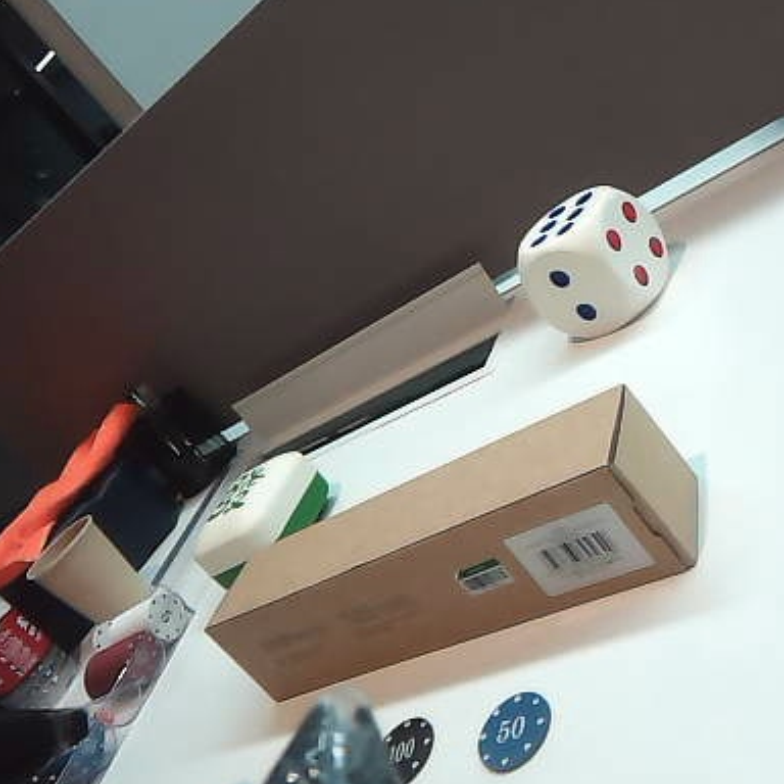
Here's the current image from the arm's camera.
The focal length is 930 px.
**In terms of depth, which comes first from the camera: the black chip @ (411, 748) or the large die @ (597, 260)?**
the black chip

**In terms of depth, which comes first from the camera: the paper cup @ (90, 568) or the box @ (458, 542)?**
the box

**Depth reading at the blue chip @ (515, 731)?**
roughly 16.2 inches

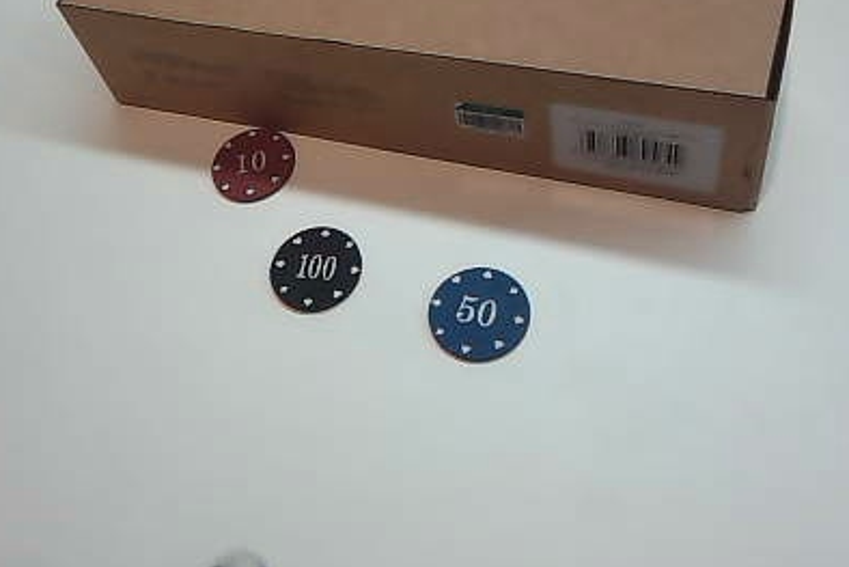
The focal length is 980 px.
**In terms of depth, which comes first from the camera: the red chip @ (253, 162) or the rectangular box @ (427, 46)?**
the rectangular box

